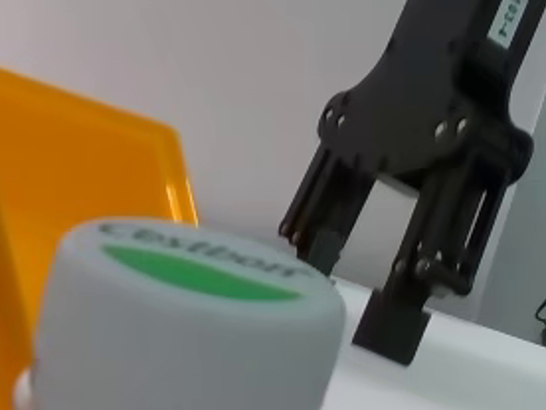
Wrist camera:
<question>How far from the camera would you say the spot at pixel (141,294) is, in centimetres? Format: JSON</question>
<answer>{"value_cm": 11.8}</answer>
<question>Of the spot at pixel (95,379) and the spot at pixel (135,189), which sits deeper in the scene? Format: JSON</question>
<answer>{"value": "spot at pixel (135,189)"}</answer>
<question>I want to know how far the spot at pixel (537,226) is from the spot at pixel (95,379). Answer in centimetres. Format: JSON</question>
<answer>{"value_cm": 253.1}</answer>
